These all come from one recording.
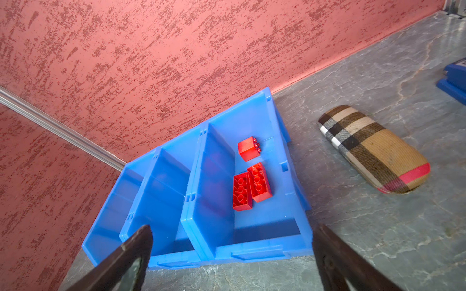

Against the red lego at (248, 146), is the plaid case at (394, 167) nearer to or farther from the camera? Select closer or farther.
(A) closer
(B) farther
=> A
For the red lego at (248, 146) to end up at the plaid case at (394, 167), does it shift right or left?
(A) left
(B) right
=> B
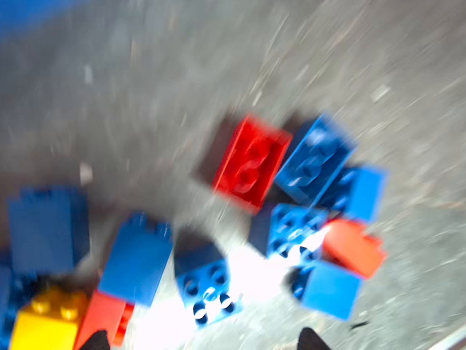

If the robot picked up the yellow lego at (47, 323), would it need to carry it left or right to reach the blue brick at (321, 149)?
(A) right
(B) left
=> A
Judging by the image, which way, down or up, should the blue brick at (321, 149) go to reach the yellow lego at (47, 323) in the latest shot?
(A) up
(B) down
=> B
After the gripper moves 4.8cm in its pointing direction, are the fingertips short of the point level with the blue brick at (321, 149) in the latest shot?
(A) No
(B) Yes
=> B
